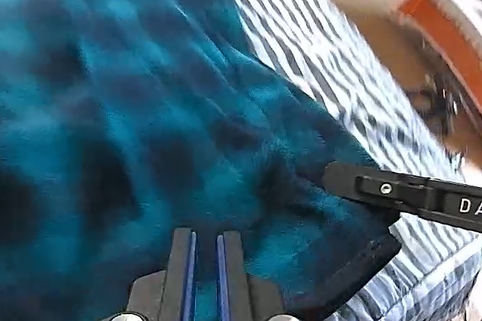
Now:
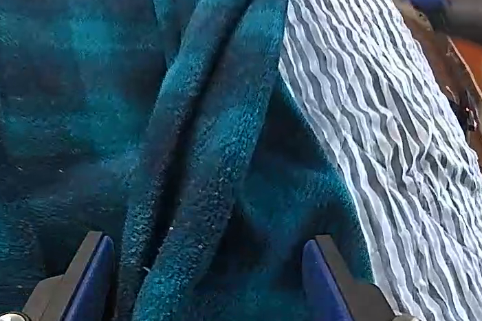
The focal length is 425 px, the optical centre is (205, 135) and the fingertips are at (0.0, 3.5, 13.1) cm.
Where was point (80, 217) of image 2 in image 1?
out of view
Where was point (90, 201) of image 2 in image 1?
[5, 145]
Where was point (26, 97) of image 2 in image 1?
out of view
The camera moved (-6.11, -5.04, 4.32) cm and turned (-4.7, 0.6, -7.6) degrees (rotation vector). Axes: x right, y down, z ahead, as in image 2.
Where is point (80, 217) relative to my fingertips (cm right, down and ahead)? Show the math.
Same point in image 1: out of view, so can't triangulate
Depth by eye ≈ 14.1 cm
Right of the camera ≈ -4.3 cm
Down from the camera ≈ 2.9 cm
Offset = (right, down, depth) - fingertips = (-4.3, 2.9, 14.1) - (0.0, 3.5, 13.1) = (-4.3, -0.6, 1.0) cm
If I closed now, would that point be between the fingertips? maybe
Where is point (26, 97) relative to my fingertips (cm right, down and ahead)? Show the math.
Same point in image 1: out of view, so can't triangulate
Depth by eye ≈ 16.2 cm
Right of the camera ≈ -7.3 cm
Down from the camera ≈ -1.5 cm
Offset = (right, down, depth) - fingertips = (-7.3, -1.5, 16.2) - (0.0, 3.5, 13.1) = (-7.3, -5.0, 3.1) cm
If I closed now, would that point be between the fingertips? no
